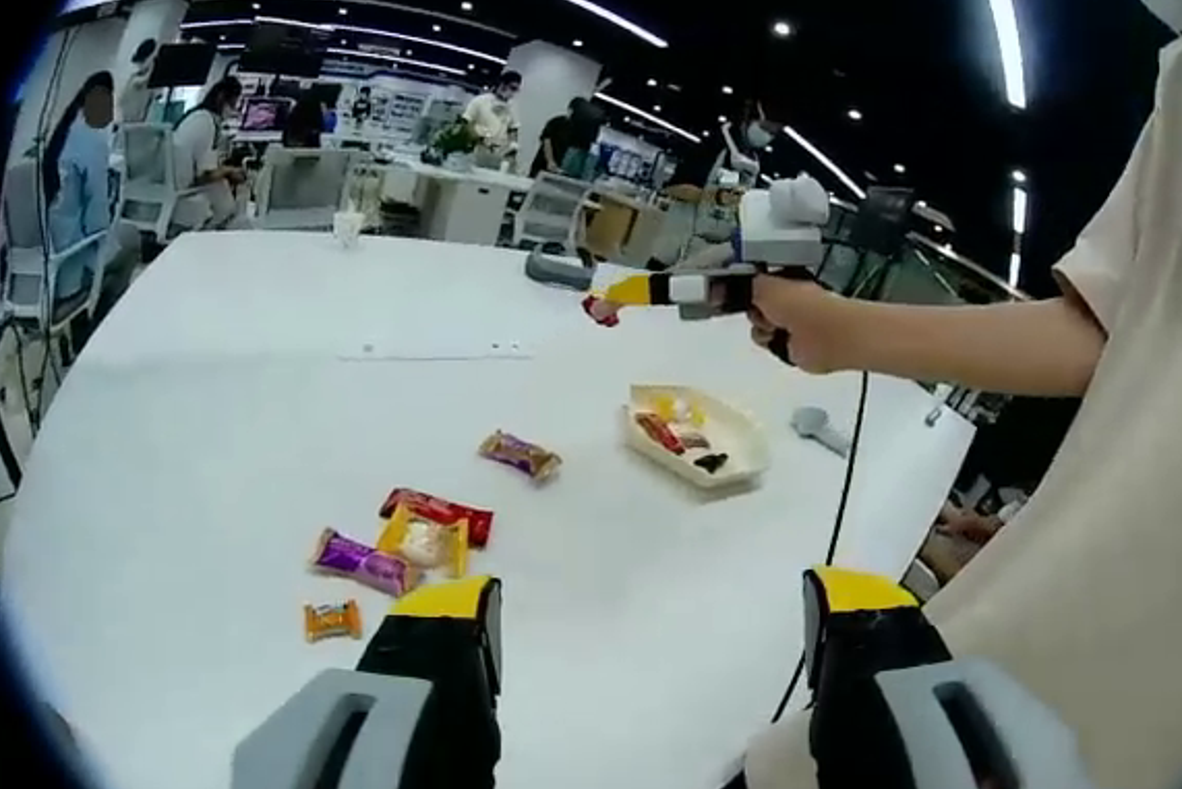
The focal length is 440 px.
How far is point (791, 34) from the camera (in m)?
3.008
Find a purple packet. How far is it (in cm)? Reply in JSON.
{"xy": [338, 556], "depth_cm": 23.7}
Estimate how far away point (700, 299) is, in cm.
34.3
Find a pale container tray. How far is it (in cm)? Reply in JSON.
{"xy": [735, 433], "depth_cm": 63.6}
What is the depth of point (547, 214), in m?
2.898
